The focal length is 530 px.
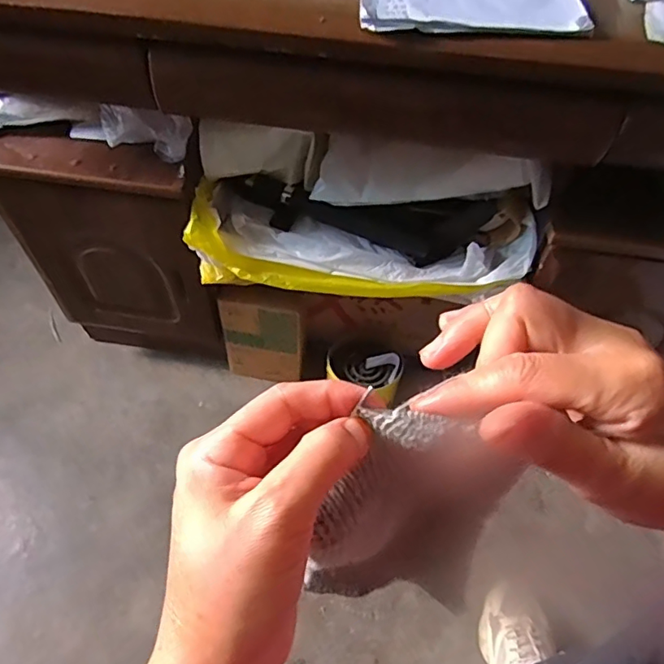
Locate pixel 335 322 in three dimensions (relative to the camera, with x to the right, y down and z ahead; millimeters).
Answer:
(5, -17, 999)

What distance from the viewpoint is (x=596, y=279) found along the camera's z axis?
0.853 metres

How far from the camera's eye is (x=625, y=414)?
0.190 meters

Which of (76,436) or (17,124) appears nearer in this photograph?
(17,124)

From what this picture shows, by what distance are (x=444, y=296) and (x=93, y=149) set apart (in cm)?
52.5

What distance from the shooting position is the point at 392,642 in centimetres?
77.3

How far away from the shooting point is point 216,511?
0.626ft

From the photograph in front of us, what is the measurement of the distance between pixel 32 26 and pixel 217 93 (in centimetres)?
19.0

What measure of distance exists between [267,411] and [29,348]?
106.2 cm

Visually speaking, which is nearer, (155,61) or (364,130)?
(155,61)

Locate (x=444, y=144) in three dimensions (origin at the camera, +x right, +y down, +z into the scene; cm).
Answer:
(13.0, -21.7, 63.8)

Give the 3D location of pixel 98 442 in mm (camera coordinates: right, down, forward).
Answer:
(-429, 204, 958)

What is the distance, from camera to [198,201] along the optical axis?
0.742 m

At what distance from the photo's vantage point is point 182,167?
71.9cm

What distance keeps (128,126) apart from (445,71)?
1.337 ft

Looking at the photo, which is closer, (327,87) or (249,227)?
(327,87)

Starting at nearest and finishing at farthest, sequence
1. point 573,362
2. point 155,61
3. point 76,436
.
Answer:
point 573,362 < point 155,61 < point 76,436

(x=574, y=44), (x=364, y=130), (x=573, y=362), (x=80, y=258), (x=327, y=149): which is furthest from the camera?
(x=80, y=258)

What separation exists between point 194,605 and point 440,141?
579 mm

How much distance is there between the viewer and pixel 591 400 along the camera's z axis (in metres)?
0.191

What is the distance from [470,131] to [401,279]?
21.0cm

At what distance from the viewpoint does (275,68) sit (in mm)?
565

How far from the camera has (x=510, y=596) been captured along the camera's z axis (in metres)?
0.791
